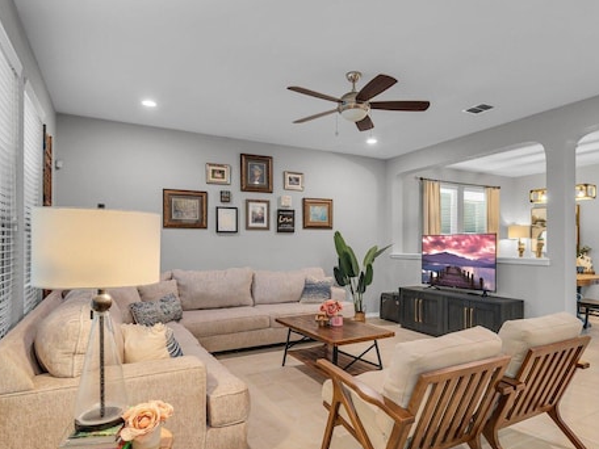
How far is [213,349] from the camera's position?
4.48m

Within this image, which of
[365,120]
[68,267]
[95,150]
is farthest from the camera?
[95,150]

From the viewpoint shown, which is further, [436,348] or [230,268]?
[230,268]

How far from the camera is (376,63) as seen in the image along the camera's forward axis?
11.0 feet

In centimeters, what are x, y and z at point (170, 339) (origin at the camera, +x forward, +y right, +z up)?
(264, -80, -72)

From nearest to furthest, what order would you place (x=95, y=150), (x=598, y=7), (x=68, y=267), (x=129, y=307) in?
(x=68, y=267) < (x=598, y=7) < (x=129, y=307) < (x=95, y=150)

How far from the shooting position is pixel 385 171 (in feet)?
22.9

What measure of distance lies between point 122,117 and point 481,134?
14.1ft

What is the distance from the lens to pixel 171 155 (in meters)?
5.43

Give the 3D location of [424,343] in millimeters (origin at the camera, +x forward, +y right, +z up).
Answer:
(1769, 554, -524)

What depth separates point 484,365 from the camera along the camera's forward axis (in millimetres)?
1724

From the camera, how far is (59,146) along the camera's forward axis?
4929mm

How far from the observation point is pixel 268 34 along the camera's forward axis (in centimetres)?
299

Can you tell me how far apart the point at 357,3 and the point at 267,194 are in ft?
11.9

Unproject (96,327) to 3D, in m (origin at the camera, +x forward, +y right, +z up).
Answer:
(1.60, -0.75, -0.39)

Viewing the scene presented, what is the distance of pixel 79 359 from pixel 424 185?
20.9ft

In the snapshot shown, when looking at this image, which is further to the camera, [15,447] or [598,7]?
[598,7]

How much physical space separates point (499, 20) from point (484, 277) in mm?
3219

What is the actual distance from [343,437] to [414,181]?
5.43 metres

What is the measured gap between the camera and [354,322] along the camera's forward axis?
414 centimetres

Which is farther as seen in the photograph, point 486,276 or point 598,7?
point 486,276

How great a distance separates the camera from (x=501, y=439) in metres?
2.51

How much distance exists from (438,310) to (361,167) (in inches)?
104
